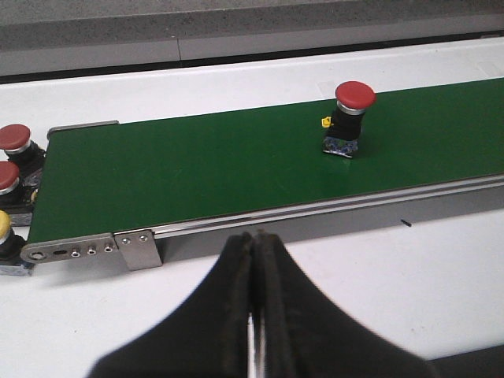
Going by the picture, should the yellow button at x=4, y=216 be shifted left or right to make it less off-centre?

Right.

In the camera image, which way should you move to go from the yellow button at x=4, y=216 toward the red button at x=356, y=94, left or right?

Right.

